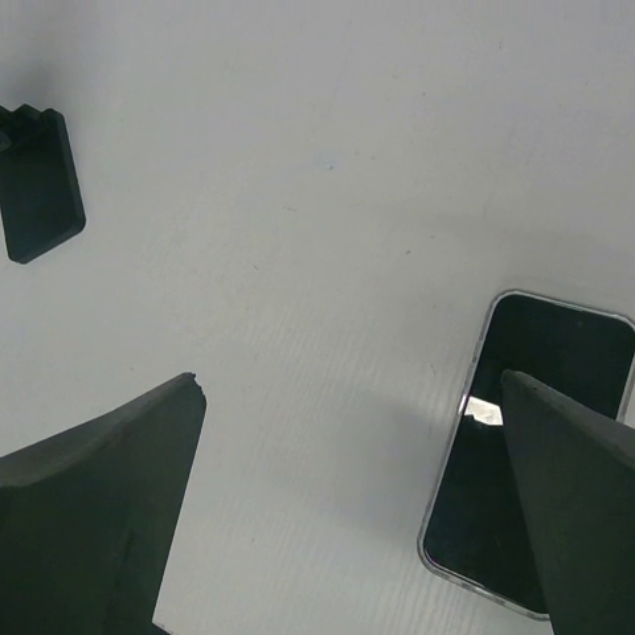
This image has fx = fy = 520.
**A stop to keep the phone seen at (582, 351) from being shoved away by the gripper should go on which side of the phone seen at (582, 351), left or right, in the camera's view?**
Right.

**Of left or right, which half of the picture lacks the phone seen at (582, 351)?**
Left.

